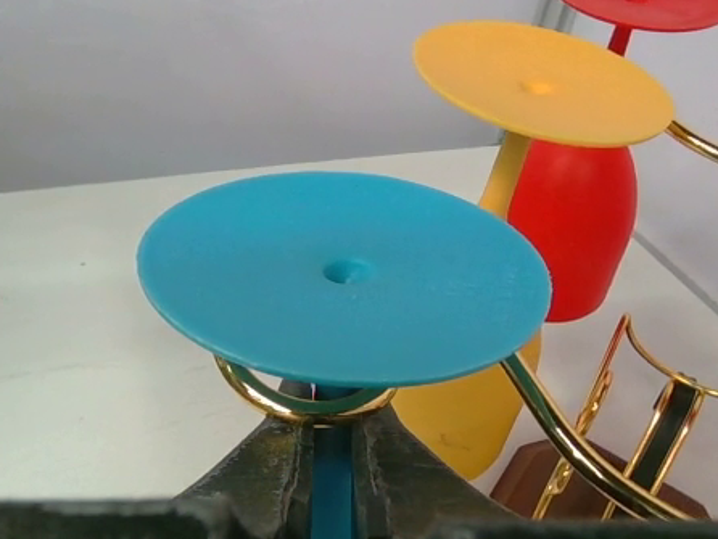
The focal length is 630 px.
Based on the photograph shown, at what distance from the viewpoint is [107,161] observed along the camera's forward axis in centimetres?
64.4

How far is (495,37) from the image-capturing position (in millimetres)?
207

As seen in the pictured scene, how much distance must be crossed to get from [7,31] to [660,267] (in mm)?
625

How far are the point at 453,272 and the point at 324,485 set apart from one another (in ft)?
0.148

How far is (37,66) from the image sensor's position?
566 millimetres

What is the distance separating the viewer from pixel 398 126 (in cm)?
75.5

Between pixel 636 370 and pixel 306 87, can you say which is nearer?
pixel 636 370

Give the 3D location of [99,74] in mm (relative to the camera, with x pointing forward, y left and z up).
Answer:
(589, 242, 181)

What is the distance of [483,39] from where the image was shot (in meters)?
0.205

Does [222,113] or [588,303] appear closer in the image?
[588,303]

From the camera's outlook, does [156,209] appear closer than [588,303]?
No

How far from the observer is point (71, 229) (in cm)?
52.7

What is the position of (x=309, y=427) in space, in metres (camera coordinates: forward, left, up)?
(0.108, 0.009, -0.028)

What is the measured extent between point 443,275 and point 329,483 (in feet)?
0.141

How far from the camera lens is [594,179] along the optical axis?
0.324 metres

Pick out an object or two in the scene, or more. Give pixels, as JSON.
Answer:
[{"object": "wine glass rack", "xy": [581, 451]}, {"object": "yellow glass", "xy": [540, 84]}]

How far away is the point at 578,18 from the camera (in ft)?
2.309

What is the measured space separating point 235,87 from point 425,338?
0.597m
